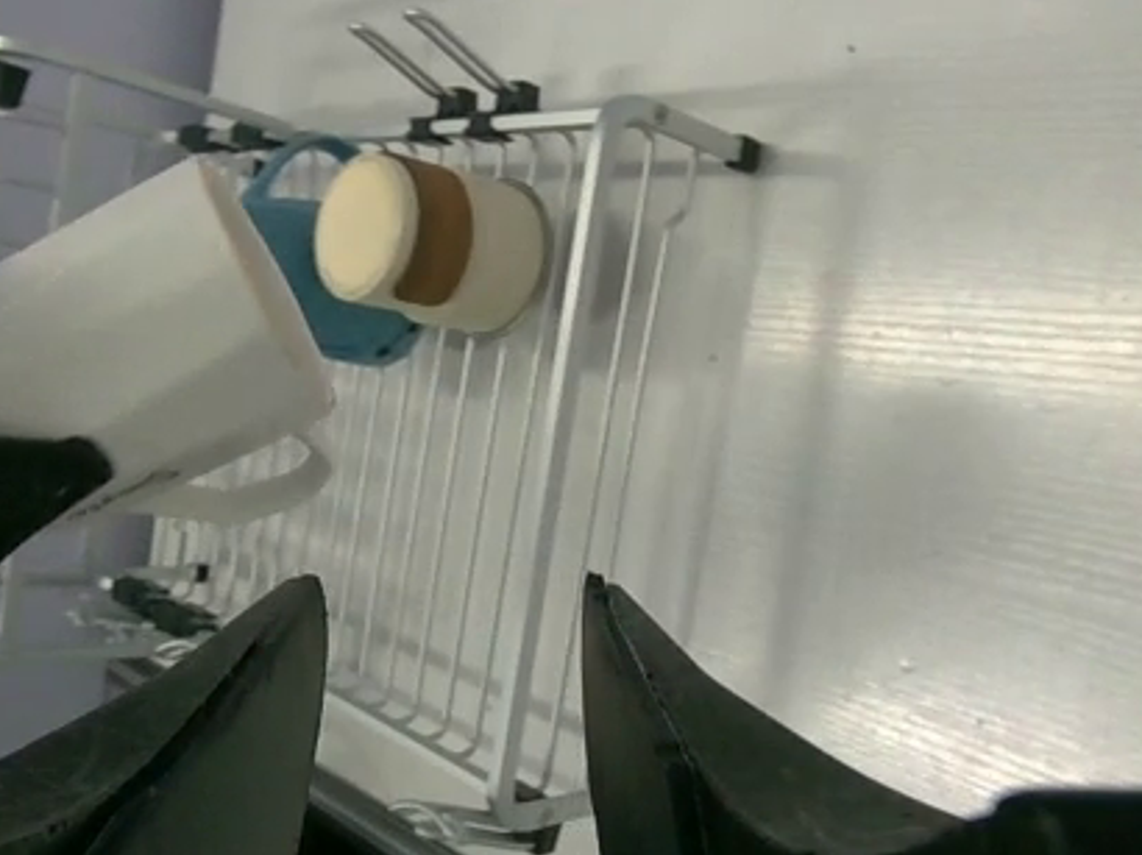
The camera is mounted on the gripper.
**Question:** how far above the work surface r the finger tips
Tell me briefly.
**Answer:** The tips are 12.3 in up.

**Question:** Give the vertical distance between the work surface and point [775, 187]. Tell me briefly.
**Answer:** It's 0.0 in up.

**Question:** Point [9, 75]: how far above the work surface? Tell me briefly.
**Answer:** It's 8.9 in up.

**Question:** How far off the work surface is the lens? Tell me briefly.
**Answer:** The camera is at 16.2 in.

